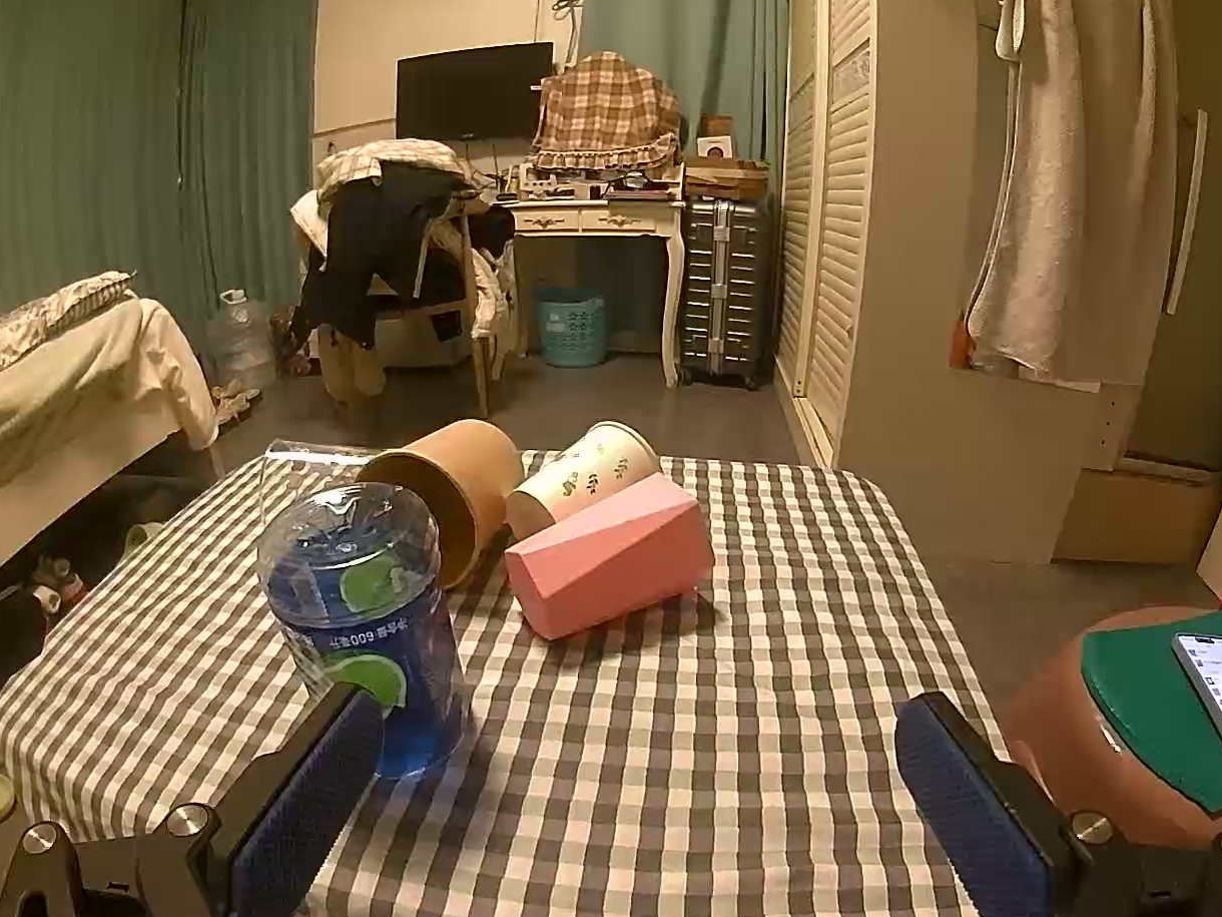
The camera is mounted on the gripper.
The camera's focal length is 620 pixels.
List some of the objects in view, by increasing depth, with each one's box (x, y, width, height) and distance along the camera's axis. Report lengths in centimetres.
- blue plastic bottle: [256, 483, 212, 296]; 19.1 cm
- pink box: [505, 473, 208, 166]; 31.0 cm
- brown paper cup: [359, 419, 164, 169]; 32.9 cm
- white paper cup: [506, 421, 155, 119]; 37.1 cm
- black suitcase: [678, 197, 96, 191]; 220.8 cm
- blue plastic basket: [535, 289, 73, 79]; 243.9 cm

